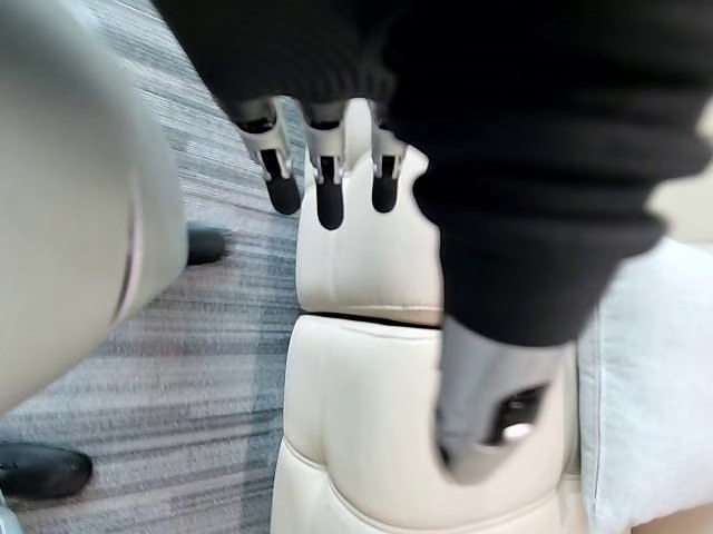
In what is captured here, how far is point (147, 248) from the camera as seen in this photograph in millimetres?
215

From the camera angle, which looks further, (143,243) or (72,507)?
(72,507)

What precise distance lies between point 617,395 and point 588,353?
60 millimetres

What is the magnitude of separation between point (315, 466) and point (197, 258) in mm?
360

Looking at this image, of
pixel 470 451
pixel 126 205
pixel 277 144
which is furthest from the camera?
pixel 126 205

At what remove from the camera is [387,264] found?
0.369 meters

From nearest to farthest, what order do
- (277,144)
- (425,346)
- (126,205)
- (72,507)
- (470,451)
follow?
(470,451) < (277,144) < (126,205) < (425,346) < (72,507)

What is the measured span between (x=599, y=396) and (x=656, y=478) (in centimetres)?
9.8

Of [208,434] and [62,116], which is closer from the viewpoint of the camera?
[62,116]

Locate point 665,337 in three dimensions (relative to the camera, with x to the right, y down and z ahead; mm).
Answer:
(352, 75, 394)

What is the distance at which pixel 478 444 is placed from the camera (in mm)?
81

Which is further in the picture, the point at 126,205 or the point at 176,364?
the point at 176,364

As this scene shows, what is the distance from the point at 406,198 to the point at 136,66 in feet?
1.658

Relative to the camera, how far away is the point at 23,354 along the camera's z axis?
14.2 centimetres

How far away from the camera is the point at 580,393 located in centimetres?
45.8

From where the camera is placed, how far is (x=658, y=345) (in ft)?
1.295

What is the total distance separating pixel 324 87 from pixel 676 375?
506mm

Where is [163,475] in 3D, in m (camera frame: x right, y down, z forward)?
(-0.312, 0.312, 0.520)

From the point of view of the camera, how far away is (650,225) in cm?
5.4

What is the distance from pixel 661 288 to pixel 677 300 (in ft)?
0.071

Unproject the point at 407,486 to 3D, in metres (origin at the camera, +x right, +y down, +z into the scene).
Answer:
(0.040, 0.205, 0.324)

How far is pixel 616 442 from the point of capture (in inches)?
16.01

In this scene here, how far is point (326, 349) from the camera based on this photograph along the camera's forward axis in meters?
0.441
